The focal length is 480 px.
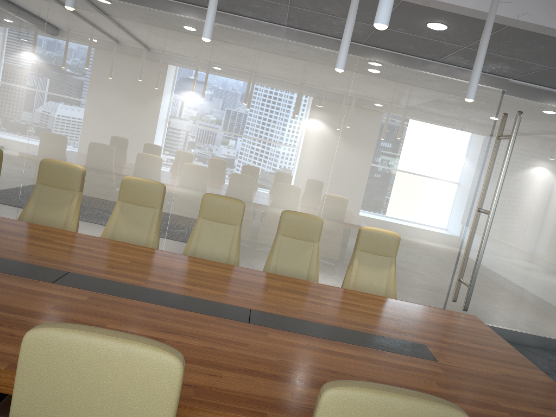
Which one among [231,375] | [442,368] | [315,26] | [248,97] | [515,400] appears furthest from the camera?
[248,97]

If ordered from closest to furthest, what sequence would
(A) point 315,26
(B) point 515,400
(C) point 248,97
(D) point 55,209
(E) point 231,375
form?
(E) point 231,375
(B) point 515,400
(D) point 55,209
(A) point 315,26
(C) point 248,97

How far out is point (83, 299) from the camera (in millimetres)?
2780

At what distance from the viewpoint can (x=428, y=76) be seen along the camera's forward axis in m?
6.32

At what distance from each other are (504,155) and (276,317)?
15.6 feet

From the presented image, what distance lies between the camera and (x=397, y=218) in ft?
21.5

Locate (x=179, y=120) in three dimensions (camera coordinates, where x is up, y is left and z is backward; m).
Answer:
(1.15, 1.30, -6.34)

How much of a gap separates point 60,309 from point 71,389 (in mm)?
1439

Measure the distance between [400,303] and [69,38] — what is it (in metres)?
5.20

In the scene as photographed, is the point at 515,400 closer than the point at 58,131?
Yes

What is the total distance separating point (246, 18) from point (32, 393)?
569 cm

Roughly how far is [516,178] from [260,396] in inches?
223

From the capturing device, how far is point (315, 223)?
15.6ft

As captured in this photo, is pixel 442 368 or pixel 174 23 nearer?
pixel 442 368

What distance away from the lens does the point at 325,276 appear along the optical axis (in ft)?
21.8

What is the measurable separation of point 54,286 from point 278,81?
425cm

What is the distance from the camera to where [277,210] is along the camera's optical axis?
6.52 m

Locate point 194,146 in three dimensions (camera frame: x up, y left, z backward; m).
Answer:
(0.82, 1.11, -6.38)

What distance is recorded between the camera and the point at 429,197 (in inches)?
257

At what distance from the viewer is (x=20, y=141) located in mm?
6338

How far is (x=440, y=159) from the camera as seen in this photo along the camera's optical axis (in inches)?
255

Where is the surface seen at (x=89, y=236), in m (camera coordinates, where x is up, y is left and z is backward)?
(-0.24, 1.62, -4.13)

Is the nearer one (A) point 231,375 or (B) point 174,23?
(A) point 231,375
